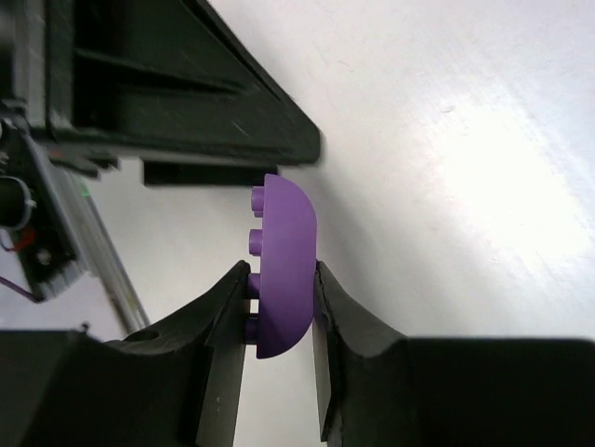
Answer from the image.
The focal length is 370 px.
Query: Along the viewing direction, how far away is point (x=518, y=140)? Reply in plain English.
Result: Looks like 25.4 cm.
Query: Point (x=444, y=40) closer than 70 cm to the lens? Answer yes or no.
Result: yes
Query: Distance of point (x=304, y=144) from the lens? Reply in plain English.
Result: Around 12.7 cm.
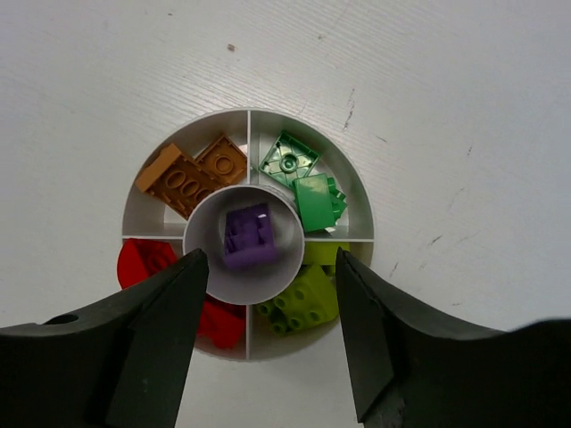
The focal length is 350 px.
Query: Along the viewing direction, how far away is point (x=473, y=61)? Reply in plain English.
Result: Looks like 28.7 cm.
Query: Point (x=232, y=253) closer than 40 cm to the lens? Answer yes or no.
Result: yes
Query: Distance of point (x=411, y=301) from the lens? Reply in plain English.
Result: Around 9.2 cm.
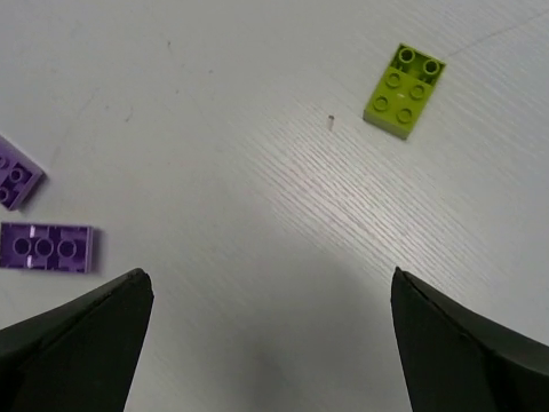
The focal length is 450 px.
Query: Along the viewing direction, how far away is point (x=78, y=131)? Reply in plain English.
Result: Looks like 32.2 cm.
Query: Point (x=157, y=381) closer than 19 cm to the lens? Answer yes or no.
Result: no
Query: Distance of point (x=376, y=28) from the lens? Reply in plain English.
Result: Around 29.7 cm.
